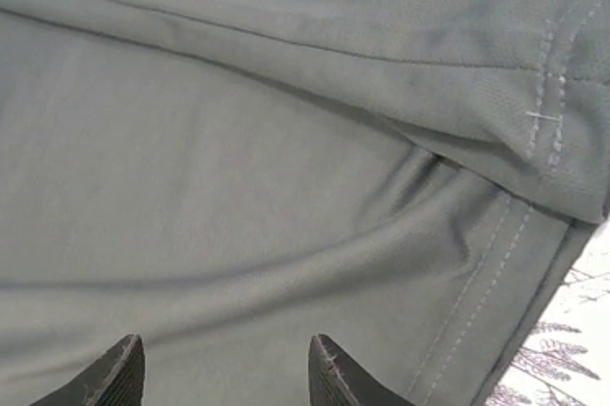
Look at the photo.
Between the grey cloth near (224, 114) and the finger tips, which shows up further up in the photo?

the grey cloth near (224, 114)

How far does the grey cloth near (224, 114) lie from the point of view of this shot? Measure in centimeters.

26.5

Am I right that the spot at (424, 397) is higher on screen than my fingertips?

no

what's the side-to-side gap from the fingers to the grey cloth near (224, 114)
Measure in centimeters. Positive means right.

-0.2

